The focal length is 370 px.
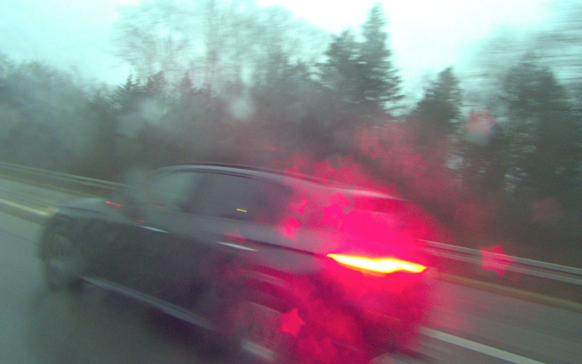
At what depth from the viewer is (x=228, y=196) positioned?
3.18 m

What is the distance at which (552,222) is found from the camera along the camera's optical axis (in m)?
25.0

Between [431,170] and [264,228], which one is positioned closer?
[264,228]

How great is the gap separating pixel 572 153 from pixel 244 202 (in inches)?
719

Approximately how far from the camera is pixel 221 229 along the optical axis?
324 cm

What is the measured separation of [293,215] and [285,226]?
12 centimetres

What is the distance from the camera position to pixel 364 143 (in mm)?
35811

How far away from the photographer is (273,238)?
289 centimetres

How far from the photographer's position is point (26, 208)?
10.2 meters

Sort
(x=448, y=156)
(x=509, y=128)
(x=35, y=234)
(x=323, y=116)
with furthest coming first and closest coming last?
1. (x=323, y=116)
2. (x=509, y=128)
3. (x=448, y=156)
4. (x=35, y=234)

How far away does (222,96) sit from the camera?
19955 mm

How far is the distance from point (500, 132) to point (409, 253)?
3149 cm

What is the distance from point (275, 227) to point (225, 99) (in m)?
18.6

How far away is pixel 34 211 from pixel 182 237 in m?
9.07

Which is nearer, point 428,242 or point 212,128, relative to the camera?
point 428,242

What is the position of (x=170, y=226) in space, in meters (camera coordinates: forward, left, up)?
(3.37, 1.09, -0.39)

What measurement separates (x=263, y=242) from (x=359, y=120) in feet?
140

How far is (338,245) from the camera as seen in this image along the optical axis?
2.57m

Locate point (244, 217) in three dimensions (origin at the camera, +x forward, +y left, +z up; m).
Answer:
(3.39, 0.43, -0.32)

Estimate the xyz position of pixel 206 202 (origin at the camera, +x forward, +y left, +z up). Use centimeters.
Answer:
(331, 75, -18)

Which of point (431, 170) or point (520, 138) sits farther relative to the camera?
point (520, 138)

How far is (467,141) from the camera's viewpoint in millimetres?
14235

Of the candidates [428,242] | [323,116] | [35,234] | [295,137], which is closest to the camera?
[428,242]
